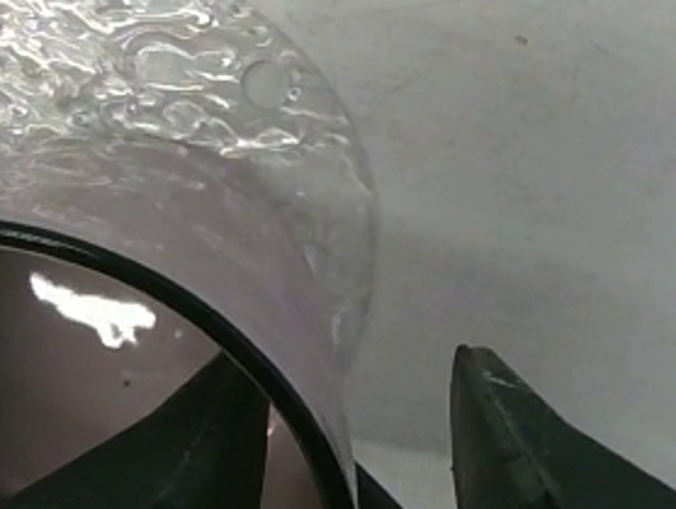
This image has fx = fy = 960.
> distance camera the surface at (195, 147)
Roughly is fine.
roughly 19cm
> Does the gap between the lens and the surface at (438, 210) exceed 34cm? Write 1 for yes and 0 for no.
0
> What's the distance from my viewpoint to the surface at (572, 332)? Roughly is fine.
roughly 20cm
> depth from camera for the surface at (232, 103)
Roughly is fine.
roughly 19cm
